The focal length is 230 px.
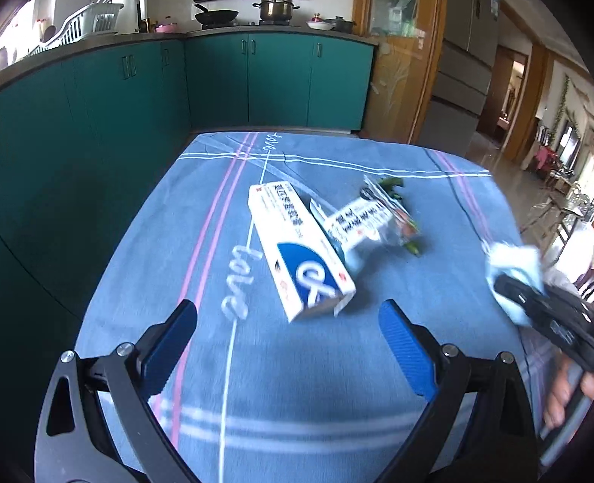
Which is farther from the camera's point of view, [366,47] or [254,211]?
[366,47]

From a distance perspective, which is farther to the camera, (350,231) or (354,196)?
(354,196)

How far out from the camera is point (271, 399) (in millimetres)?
120

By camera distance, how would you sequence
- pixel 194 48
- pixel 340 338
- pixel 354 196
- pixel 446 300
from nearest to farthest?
pixel 340 338
pixel 446 300
pixel 354 196
pixel 194 48

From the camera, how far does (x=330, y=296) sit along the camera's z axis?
0.497ft

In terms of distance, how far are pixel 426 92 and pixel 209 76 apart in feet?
4.350

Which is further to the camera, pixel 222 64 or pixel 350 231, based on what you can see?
pixel 222 64

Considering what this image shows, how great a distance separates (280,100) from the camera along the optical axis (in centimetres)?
139.9

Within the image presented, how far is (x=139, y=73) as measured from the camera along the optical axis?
2.004ft

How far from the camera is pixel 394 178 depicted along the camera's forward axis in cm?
24.7

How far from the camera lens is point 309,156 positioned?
0.323 meters

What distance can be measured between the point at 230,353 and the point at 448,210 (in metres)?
0.310

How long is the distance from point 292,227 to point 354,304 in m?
0.079

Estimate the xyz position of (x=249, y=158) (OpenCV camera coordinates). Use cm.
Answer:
(-6.6, -11.5, 30.5)

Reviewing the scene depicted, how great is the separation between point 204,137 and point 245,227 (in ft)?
0.810

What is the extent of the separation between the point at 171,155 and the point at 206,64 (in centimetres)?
67.1

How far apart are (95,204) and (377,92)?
1.691 meters

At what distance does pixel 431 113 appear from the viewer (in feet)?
4.410

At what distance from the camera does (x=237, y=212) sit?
0.758 ft

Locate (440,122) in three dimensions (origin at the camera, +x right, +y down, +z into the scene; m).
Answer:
(1.147, -0.925, 1.396)

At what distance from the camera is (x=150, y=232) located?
0.202 meters

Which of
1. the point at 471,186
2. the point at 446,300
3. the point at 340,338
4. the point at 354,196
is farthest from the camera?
the point at 471,186

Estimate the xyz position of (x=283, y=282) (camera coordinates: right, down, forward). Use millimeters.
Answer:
(-10, 30, 167)
